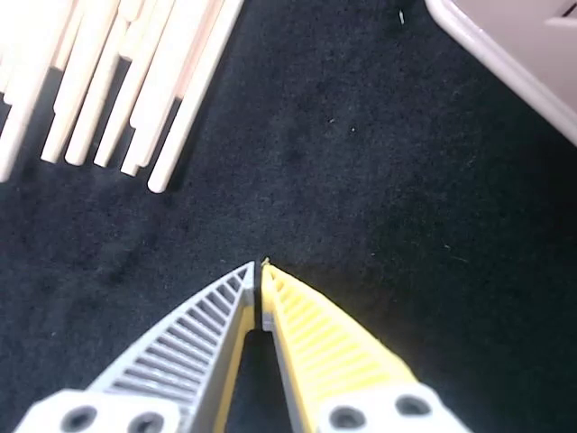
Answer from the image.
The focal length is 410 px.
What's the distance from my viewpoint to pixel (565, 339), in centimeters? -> 14 cm
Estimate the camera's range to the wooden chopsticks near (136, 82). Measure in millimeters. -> 161 mm
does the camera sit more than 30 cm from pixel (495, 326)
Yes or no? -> no
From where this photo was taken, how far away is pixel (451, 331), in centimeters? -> 14 cm
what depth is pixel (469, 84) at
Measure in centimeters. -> 14 cm
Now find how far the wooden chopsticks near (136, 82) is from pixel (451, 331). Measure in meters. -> 0.15 m
